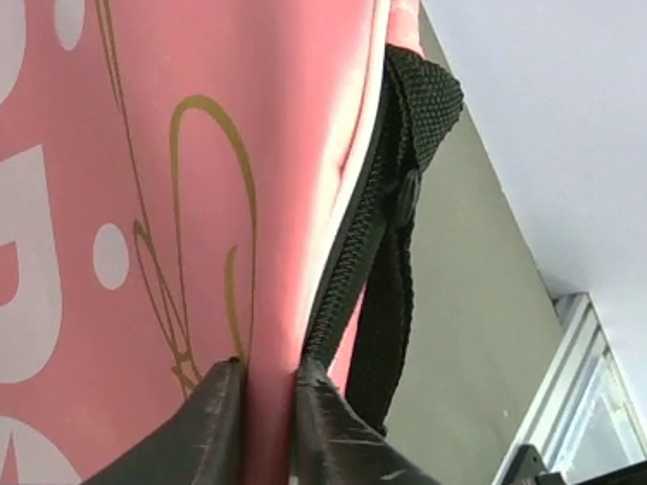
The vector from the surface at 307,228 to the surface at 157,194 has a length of 5.0 cm.
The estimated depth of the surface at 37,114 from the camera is 20.5 cm.
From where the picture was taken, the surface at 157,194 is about 16.3 cm away.
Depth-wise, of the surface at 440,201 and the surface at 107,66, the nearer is the surface at 107,66.
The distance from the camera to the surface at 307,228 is 13.2 cm.
